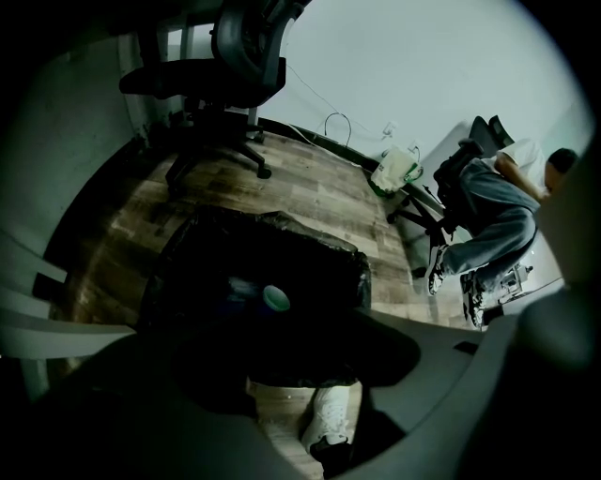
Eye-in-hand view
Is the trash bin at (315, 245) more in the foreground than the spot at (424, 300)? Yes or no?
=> Yes
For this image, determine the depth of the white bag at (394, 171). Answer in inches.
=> About 29.9 in
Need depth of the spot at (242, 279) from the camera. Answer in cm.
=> About 35.4 cm
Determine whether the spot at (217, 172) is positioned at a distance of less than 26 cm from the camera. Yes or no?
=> No
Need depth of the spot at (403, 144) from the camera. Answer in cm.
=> About 81.1 cm
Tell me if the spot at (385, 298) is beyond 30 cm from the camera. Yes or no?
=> Yes
